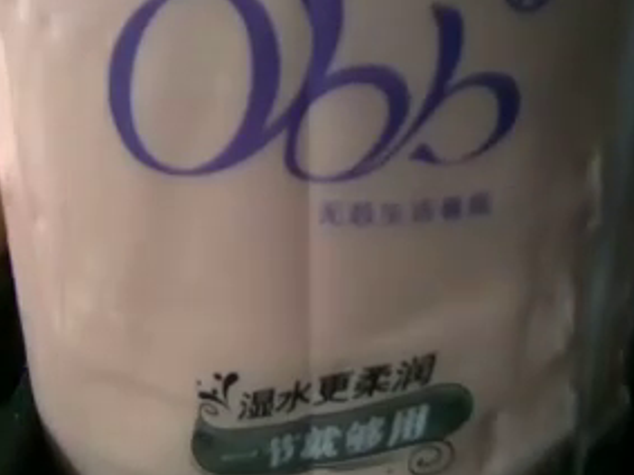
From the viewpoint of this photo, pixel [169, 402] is 7 cm away.
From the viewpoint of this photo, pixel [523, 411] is 7 cm away.
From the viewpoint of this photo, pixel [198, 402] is 7 cm away.
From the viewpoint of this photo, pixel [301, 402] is 7 cm away.
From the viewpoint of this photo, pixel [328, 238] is 6 cm away.
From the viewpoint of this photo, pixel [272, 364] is 7 cm away.
